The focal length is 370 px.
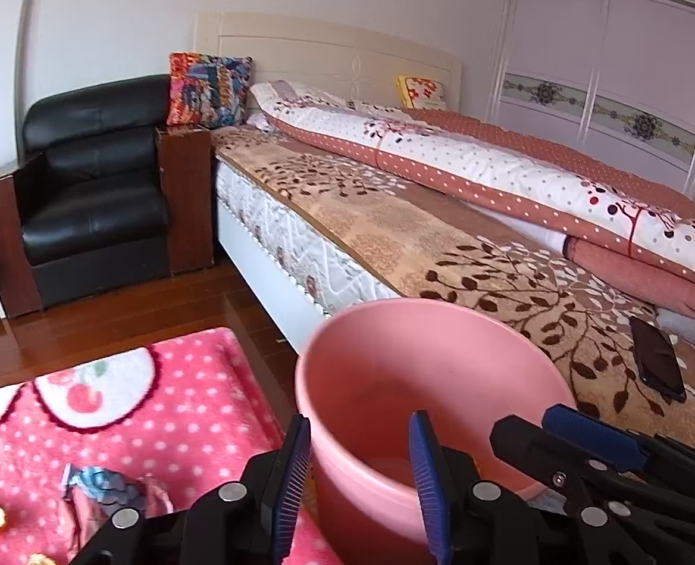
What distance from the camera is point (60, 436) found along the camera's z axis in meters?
0.196

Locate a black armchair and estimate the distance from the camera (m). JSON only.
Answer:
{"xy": [90, 197], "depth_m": 1.055}

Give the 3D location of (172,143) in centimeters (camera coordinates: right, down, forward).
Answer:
(-58.5, -48.2, 107.4)

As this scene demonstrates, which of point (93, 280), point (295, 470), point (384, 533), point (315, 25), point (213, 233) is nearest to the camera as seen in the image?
point (295, 470)

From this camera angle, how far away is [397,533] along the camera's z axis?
21.2 cm

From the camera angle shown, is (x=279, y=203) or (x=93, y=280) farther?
(x=93, y=280)

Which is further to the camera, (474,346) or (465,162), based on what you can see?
(465,162)

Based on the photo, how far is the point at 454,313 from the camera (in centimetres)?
35.4

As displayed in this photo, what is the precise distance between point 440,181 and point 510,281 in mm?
344

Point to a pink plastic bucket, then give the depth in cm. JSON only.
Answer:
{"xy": [418, 314], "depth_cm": 35.7}

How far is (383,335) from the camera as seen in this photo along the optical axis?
0.354 meters

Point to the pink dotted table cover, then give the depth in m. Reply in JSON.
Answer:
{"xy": [190, 408], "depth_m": 0.243}

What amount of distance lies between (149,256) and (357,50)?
158.0 centimetres

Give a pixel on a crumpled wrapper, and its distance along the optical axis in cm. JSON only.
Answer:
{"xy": [102, 483], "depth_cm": 14.6}

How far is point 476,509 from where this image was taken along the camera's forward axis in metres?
0.067

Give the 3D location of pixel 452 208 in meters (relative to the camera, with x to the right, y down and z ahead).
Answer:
(0.199, -0.145, 0.677)

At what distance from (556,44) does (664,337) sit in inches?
109.15

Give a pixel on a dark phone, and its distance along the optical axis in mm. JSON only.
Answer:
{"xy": [656, 357], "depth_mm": 321}

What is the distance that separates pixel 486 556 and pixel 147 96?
1.813 meters

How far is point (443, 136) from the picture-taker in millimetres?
773

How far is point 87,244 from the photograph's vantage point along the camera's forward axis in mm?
1022

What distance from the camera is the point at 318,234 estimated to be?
68.6 centimetres

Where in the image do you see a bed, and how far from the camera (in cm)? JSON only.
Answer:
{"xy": [418, 235], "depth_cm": 55.8}
